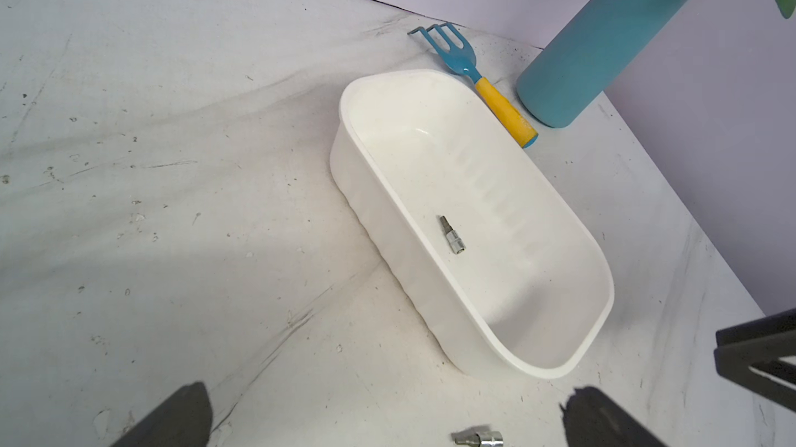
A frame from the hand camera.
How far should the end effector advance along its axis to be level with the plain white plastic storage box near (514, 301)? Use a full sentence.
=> The forward offset of the plain white plastic storage box near (514, 301) from the gripper's fingertips along the approach axis is 192 mm.
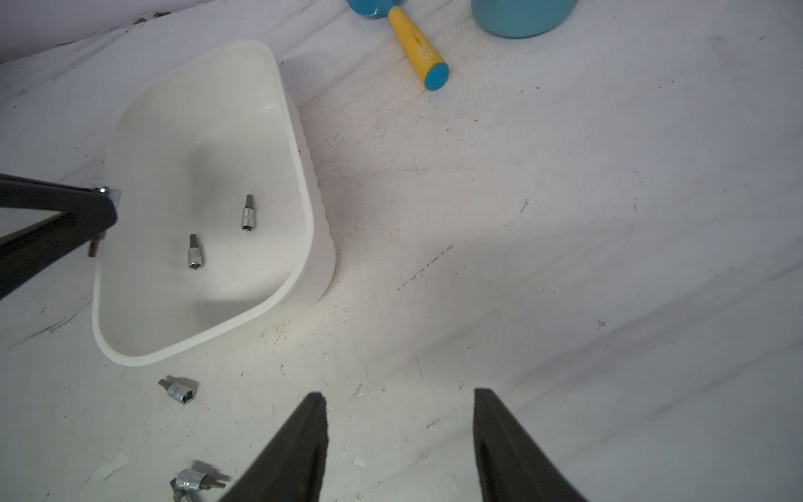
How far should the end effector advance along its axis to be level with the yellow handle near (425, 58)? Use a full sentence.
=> The forward offset of the yellow handle near (425, 58) from the gripper's fingertips along the approach axis is 241 mm.
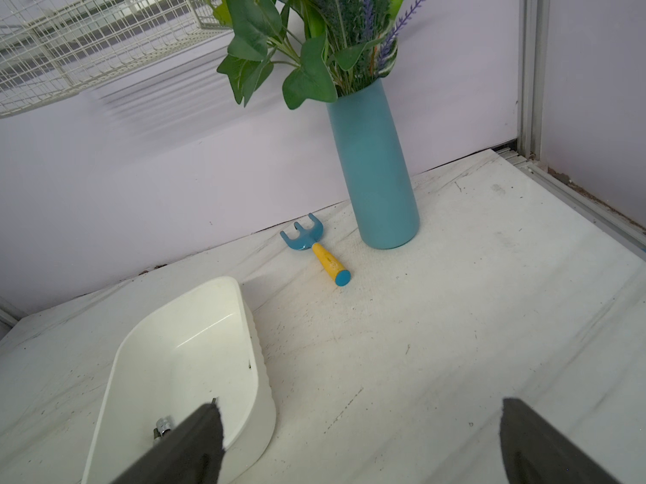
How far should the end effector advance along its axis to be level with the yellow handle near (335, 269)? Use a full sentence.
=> The forward offset of the yellow handle near (335, 269) from the gripper's fingertips along the approach axis is 302 mm.
